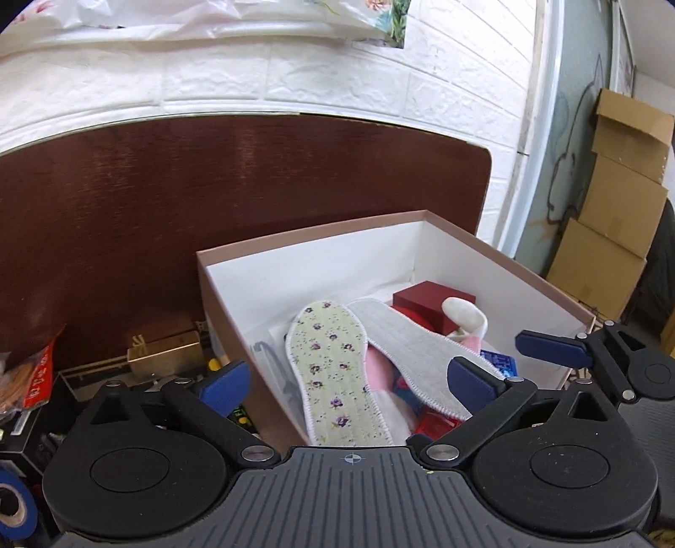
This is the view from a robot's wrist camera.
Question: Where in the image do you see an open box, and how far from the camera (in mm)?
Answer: (304, 253), 325 mm

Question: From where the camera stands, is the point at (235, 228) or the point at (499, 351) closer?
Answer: The point at (235, 228) sits closer.

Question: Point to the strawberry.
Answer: I can't find the strawberry in this picture.

